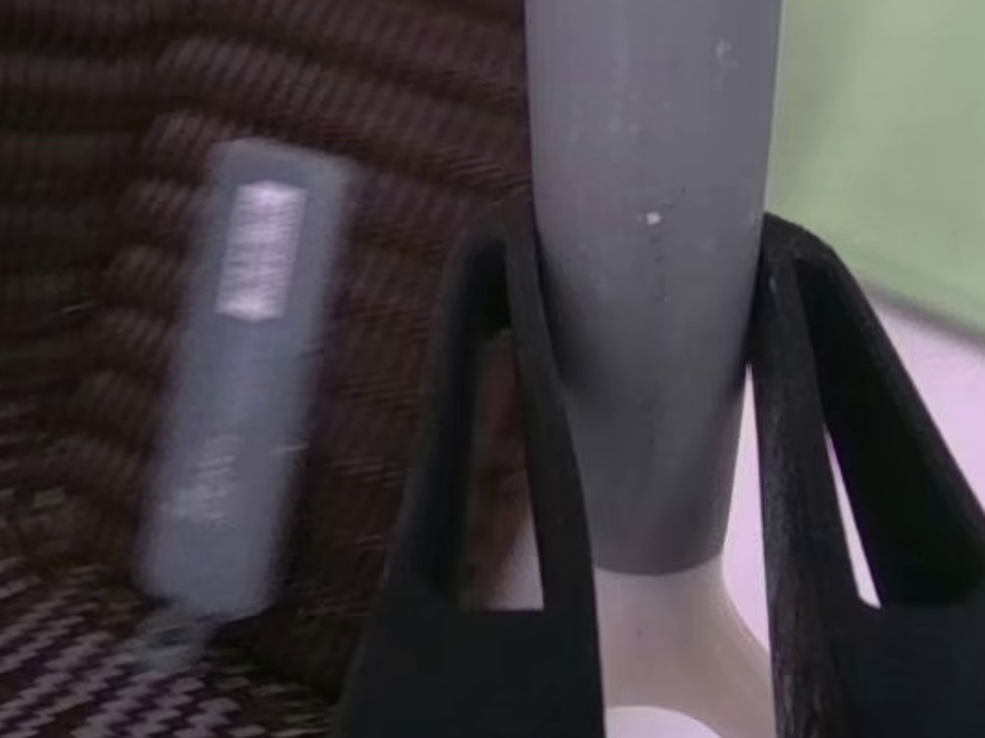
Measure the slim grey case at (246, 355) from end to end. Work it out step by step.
Physical size ~ 14.8 cm
Edge pixels: (188, 661), (287, 147)
Apparent size = sqrt((287 - 188)**2 + (661 - 147)**2) = 523 px
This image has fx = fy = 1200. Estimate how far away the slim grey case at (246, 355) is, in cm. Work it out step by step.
Distance from the camera = focal length * physical size / apparent size = 1200 * 14.8 / 523 = 34.0 cm
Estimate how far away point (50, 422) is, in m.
0.36
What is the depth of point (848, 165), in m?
0.29
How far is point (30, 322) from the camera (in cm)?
33.9
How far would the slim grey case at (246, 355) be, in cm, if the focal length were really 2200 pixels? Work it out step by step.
Distance from the camera = focal length * physical size / apparent size = 2200 * 14.8 / 523 = 62.3 cm
